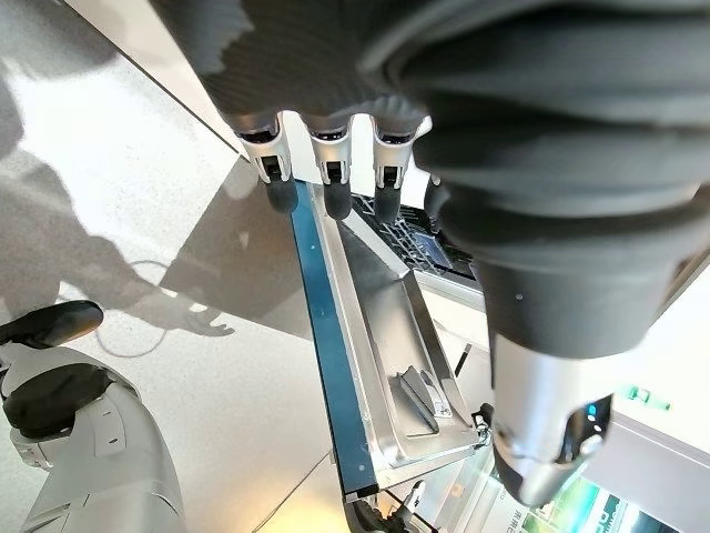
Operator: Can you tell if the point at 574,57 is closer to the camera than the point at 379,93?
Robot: yes
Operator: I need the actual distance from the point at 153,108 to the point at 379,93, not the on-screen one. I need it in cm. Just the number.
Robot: 72.9
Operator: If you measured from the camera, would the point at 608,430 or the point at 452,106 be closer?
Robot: point at 452,106
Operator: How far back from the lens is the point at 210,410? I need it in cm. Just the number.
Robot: 88.2
